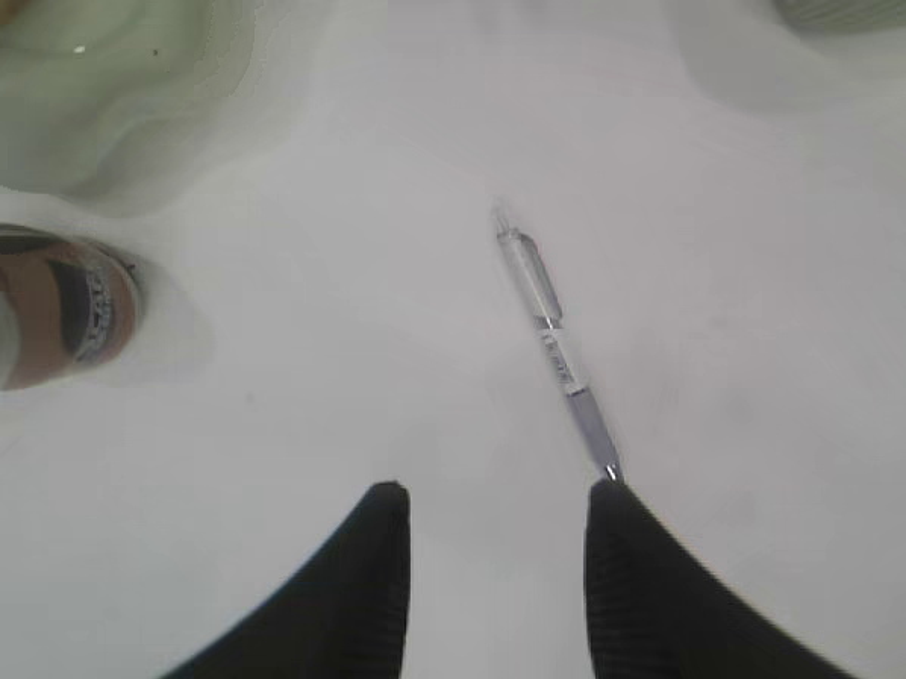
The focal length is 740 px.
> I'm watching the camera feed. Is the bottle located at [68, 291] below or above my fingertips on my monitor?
The bottle located at [68, 291] appears above the fingertips in the picture.
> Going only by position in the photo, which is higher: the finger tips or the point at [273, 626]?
The finger tips are higher in the photo.
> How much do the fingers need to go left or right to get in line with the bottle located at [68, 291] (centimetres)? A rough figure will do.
14 centimetres to the left to line up with the bottle located at [68, 291].
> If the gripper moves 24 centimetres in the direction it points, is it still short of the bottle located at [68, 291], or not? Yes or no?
no
